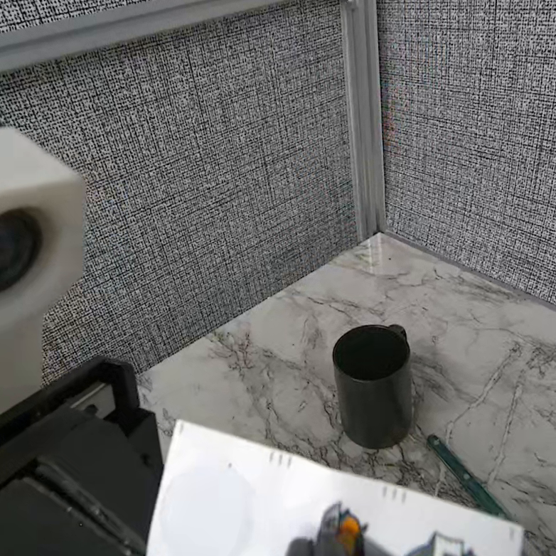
Is the width of the black cup above 10 cm?
a) No b) Yes
a)
What depth does the camera see the black cup at?
a) 31.8 cm b) 18.7 cm c) 53.9 cm
c)
